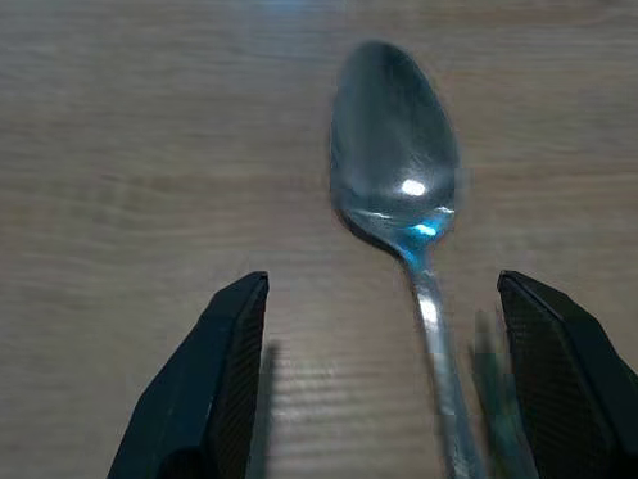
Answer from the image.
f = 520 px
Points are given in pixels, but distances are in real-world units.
Operator: How far would I have to move to get from point 209,60 to point 91,256 in a straight line? Answer in a sentence.
Robot: The straight-line distance between point 209,60 and point 91,256 is 7.5 centimetres.
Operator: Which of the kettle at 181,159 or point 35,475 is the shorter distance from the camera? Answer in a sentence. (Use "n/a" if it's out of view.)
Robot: n/a
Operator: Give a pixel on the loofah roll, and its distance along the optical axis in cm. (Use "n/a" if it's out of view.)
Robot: n/a
Operator: How far off is the silver spoon at 394,166 from whoever took this picture? Answer in a sentence. (Use "n/a" if it's out of view.)
Robot: The distance from the camera to the silver spoon at 394,166 comes out to 13.9 centimetres.
